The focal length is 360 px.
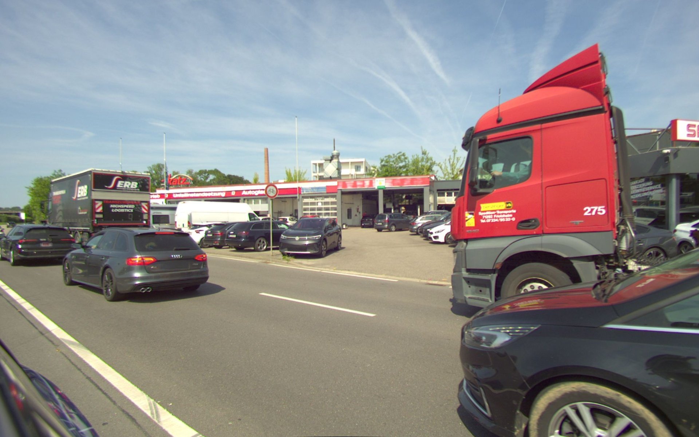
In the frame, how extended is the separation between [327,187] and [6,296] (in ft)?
106

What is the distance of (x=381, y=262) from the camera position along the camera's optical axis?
13.3 m

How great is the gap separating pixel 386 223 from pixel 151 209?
1982 cm

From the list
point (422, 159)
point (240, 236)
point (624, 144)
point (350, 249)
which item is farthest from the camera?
point (422, 159)

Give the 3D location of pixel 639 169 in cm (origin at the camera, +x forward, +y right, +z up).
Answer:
(444, 361, 57)

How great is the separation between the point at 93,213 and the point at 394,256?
13.8 m

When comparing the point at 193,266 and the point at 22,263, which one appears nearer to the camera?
the point at 193,266

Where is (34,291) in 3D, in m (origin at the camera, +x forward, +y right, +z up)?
(7.98, -6.80, -1.60)

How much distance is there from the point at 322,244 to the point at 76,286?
8.36 meters

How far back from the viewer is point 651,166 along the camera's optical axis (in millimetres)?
4369

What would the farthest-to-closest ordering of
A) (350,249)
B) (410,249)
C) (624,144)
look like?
(350,249)
(410,249)
(624,144)

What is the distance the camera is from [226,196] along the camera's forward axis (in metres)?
43.3

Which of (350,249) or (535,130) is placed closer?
(535,130)

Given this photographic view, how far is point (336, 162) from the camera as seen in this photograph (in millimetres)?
52191

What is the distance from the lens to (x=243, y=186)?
162ft

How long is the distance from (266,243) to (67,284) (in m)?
8.85

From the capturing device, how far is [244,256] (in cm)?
1563

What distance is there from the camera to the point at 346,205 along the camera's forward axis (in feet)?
146

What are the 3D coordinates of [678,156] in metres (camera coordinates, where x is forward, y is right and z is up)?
(4.23, 3.89, 0.69)

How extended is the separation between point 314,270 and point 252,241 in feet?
18.3

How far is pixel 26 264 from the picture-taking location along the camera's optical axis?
12181mm

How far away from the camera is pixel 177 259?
6.34m

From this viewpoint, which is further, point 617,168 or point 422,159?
point 422,159
